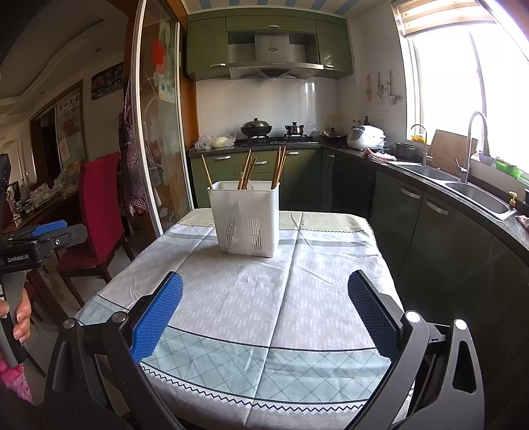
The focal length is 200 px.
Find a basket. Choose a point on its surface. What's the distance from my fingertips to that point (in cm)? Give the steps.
Where the fingertips would meet: at (264, 274), depth ≈ 12.9 cm
Basket: at (245, 215), depth ≈ 40.6 cm
Forward = object depth - fingertip depth = 40.6 - 12.9 = 27.7 cm
Right of the fingertips ≈ -3.6 cm
Down from the fingertips ≈ -4.2 cm
Straight-line distance = √(forward² + right² + down²) = √(27.7² + (-3.6)² + (-4.2)²) = 28.2 cm
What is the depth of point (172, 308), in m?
0.096
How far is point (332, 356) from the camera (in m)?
0.221
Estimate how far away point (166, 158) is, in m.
1.253
